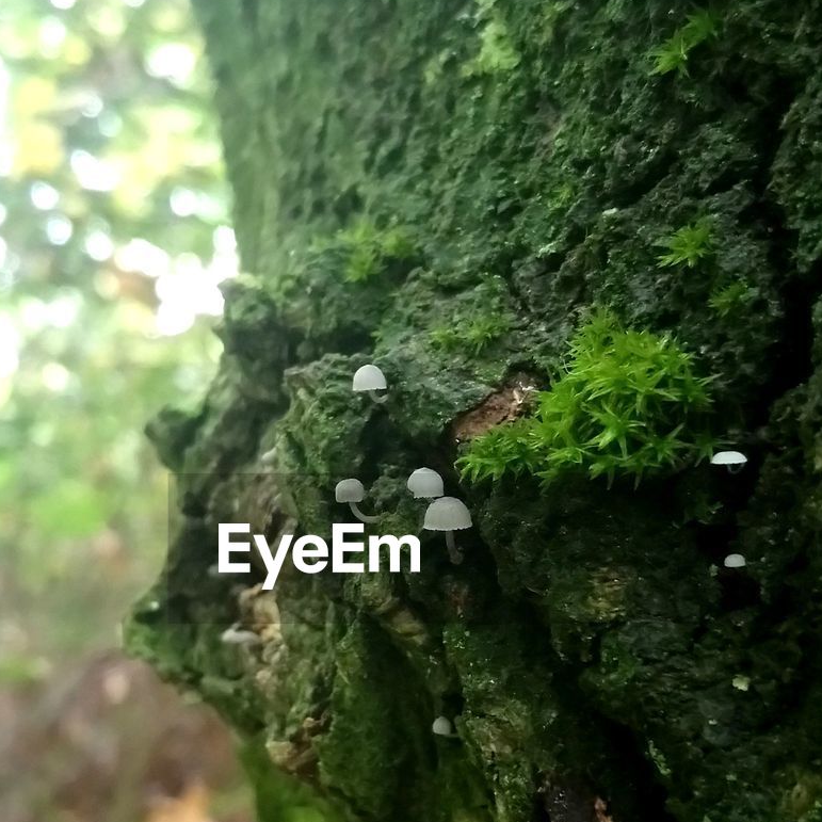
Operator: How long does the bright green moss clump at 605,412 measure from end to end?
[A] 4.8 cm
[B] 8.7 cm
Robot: A
